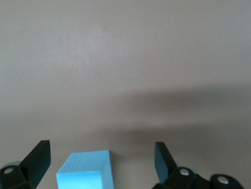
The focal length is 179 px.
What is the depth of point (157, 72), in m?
0.261
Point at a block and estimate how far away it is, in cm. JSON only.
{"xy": [85, 171], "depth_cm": 22.0}
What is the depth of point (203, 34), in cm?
25.1
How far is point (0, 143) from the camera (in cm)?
29.6
